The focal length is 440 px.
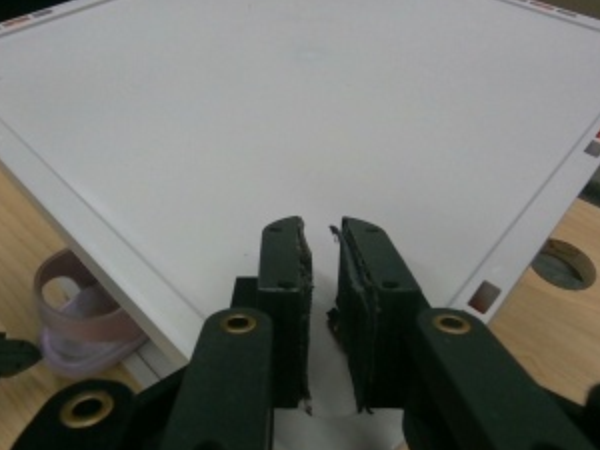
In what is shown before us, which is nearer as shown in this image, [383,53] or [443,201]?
[443,201]

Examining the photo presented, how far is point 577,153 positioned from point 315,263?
0.336ft

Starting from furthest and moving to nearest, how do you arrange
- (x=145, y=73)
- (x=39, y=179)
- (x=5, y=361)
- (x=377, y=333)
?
(x=5, y=361) → (x=145, y=73) → (x=39, y=179) → (x=377, y=333)

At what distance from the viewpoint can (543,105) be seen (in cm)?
17.4

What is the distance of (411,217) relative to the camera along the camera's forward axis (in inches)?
4.54

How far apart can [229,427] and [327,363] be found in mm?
39

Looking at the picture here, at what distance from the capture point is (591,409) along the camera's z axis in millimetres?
56

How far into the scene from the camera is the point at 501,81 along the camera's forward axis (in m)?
0.185

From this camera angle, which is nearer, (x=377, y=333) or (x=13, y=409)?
(x=377, y=333)

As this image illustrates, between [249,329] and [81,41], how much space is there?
189 mm

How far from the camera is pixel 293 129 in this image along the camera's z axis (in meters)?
0.159

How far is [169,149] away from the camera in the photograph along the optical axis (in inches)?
5.81

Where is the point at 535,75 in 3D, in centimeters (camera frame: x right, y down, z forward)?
(10.0, -6.4, 19.0)

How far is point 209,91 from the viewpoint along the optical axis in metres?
0.173

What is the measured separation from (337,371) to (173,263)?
0.141 ft

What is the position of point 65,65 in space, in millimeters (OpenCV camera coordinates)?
(-101, -69, 182)

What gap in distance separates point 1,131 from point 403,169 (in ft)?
0.456

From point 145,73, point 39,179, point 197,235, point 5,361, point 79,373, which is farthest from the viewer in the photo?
point 79,373

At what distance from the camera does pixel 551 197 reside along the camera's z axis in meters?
0.122

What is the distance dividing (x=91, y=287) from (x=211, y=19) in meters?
0.179

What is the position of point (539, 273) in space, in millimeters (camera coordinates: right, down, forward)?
(181, 36, 335)

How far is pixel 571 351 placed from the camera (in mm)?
292

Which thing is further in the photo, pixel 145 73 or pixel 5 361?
pixel 5 361
